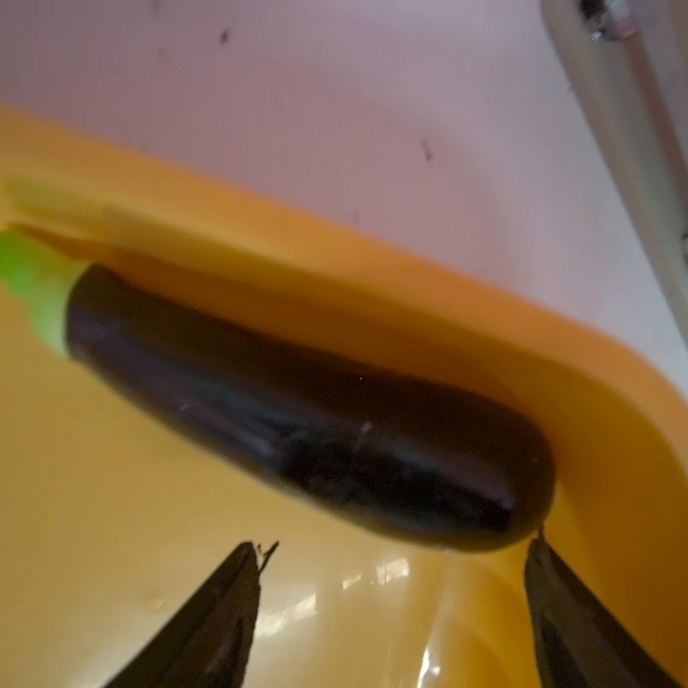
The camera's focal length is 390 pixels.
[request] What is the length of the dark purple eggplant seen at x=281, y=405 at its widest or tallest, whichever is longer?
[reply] 14.4cm.
